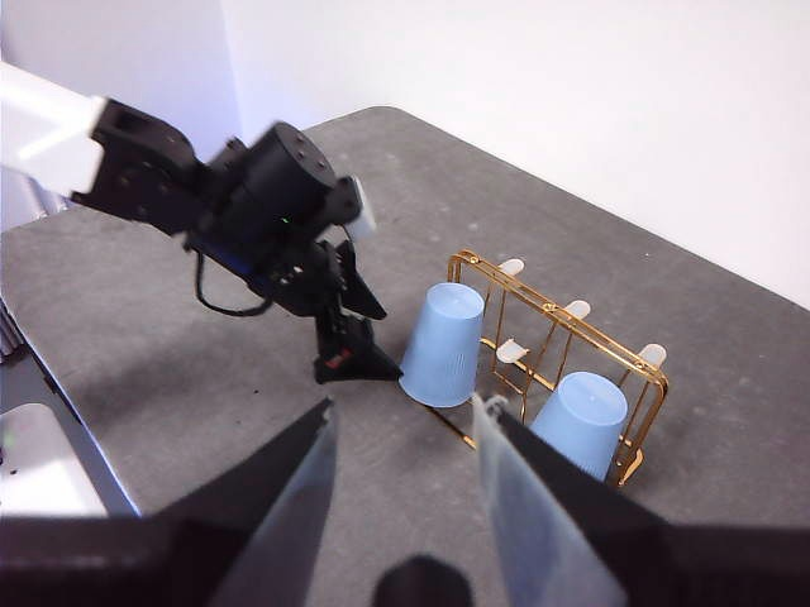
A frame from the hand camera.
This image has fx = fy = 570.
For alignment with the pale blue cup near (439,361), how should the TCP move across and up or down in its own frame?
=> 23 mm to the right, then 177 mm down
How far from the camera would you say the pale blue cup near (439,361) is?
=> ~541 mm
